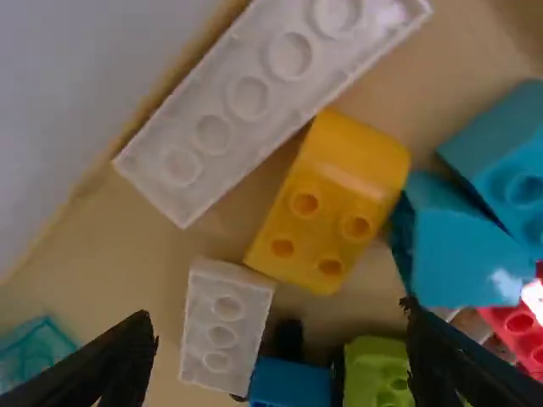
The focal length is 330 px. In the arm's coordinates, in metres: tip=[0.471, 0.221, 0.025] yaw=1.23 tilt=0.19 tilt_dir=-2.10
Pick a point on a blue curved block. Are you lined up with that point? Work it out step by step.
Blue curved block: pixel (456, 260)
Spot straight below the gripper: (291, 284)
Offset right in the image ~ 0.046 m
Offset up in the image ~ 0.020 m
Image right, in the arm's axes = (cos(yaw), sin(yaw)) = (cos(1.23), sin(1.23)) = (0.334, 0.942)
Image up, in the arm's axes = (-sin(yaw), cos(yaw)) = (-0.942, 0.334)
Move = offset right * image right + offset up * image up = 0.046 * (0.334, 0.942) + 0.020 * (-0.942, 0.334) = (-0.003, 0.050) m
Goal = tip + move = (0.471, 0.221) + (-0.003, 0.050) = (0.468, 0.271) m
Distance to move = sqrt((-0.003)**2 + 0.050**2) = 0.050 m
Lined up (within 0.02 m)? 0.050 >= 0.02, so no
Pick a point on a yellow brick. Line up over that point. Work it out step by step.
Yellow brick: pixel (338, 195)
Spot straight below the gripper: (291, 284)
Offset right in the image ~ 0.014 m
Offset up in the image ~ 0.033 m
Image right, in the arm's axes = (cos(yaw), sin(yaw)) = (cos(1.23), sin(1.23)) = (0.334, 0.942)
Image up, in the arm's axes = (-sin(yaw), cos(yaw)) = (-0.942, 0.334)
Move = offset right * image right + offset up * image up = 0.014 * (0.334, 0.942) + 0.033 * (-0.942, 0.334) = (-0.026, 0.024) m
Goal = tip + move = (0.471, 0.221) + (-0.026, 0.024) = (0.445, 0.245) m
Distance to move = sqrt((-0.026)**2 + 0.024**2) = 0.035 m
Lined up before moving (within 0.02 m)? 0.035 >= 0.02, so no
